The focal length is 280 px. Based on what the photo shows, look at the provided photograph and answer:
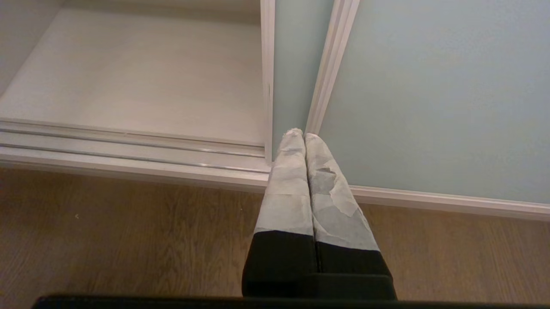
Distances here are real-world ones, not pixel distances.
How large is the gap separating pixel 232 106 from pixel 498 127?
0.558 metres

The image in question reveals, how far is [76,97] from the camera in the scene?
72.7 cm

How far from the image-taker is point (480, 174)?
0.545 m

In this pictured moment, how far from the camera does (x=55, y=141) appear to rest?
0.678m

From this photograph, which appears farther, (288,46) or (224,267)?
(224,267)

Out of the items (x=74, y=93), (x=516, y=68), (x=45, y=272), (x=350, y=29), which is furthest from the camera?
(x=74, y=93)

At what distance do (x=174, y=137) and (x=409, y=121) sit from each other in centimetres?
53.0

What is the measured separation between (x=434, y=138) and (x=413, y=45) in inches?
8.20

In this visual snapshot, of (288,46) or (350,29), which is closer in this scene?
(350,29)

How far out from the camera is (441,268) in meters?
0.654

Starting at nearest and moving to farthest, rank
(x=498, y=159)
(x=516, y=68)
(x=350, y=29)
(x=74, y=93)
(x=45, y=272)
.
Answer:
(x=350, y=29)
(x=516, y=68)
(x=498, y=159)
(x=45, y=272)
(x=74, y=93)

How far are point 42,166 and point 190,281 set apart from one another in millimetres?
486

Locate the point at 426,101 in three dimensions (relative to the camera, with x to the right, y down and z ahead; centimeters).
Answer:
(20.0, -7.2, 36.8)

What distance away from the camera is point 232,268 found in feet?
2.078

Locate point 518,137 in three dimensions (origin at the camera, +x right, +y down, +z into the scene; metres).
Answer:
(0.388, -0.029, 0.443)

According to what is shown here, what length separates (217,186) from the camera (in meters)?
0.706

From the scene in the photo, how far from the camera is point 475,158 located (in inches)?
19.43

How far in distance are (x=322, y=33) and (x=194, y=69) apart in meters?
0.550

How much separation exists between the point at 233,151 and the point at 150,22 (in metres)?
0.521

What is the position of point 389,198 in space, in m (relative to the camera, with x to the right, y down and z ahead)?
(0.277, 0.106, 0.681)

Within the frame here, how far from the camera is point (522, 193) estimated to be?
0.624 metres

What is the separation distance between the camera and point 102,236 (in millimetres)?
651

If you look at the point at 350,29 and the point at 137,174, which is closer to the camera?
the point at 350,29
